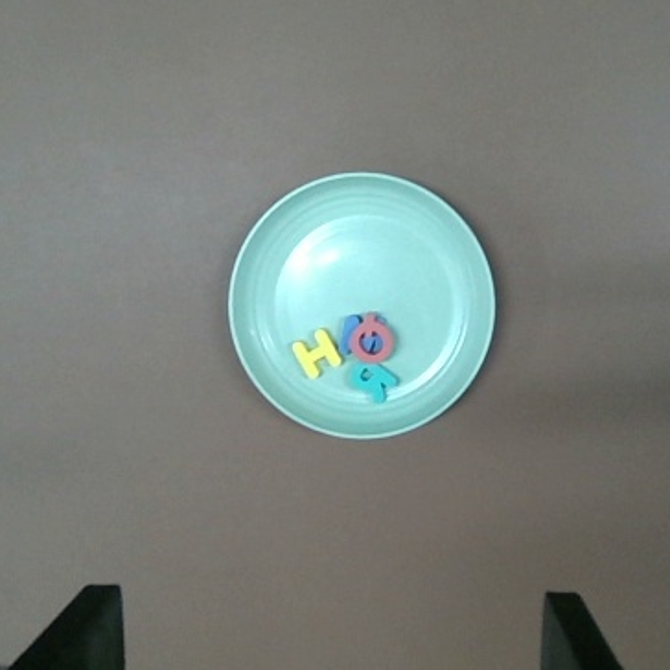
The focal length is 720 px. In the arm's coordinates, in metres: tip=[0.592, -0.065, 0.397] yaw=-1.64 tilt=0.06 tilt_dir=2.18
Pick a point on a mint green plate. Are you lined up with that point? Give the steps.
Mint green plate: at (356, 243)
Going straight down, the gripper lands at: (391, 371)
Error right in the image ≈ -0.025 m
Error up in the image ≈ 0.101 m
Image right, in the arm's axes = (cos(yaw), sin(yaw)) = (cos(-1.64), sin(-1.64)) = (-0.069, -0.998)
Image up, in the arm's axes = (-sin(yaw), cos(yaw)) = (0.998, -0.069)
Move = error right × image right + error up × image up = -0.025 × (-0.069, -0.998) + 0.101 × (0.998, -0.069) = (0.103, 0.018) m
New position = tip + move = (0.592, -0.065) + (0.103, 0.018) = (0.695, -0.047) m
Length of the move = √(0.103² + 0.018²) = 0.105 m
Lined up (within 0.02 m)? 0.105 ≥ 0.02, so no
